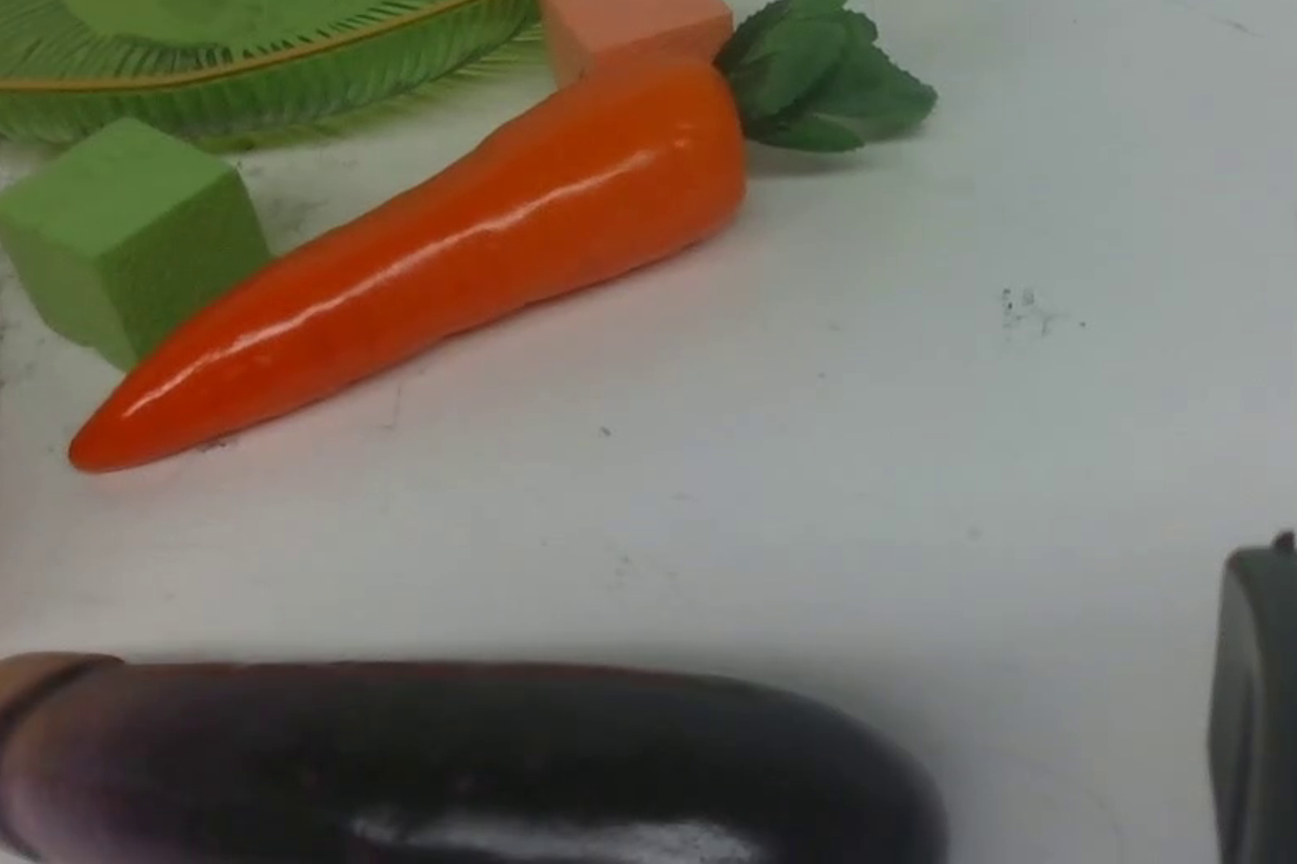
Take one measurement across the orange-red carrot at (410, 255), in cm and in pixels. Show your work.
Actual size ≈ 12.8 cm
Endpoints: (134, 369), (740, 120)
Size in pixels = √((740 - 134)² + (369 - 120)²) = 655 px
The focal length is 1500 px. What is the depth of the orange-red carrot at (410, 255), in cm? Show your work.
Depth = focal length × actual size / size in pixels = 1500 × 12.8 / 655 = 29.3 cm
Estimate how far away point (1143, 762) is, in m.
0.240
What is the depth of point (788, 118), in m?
0.339
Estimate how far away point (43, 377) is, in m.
0.311
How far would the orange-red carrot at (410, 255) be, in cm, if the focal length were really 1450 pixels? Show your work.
Depth = focal length × actual size / size in pixels = 1450 × 12.8 / 655 = 28.3 cm
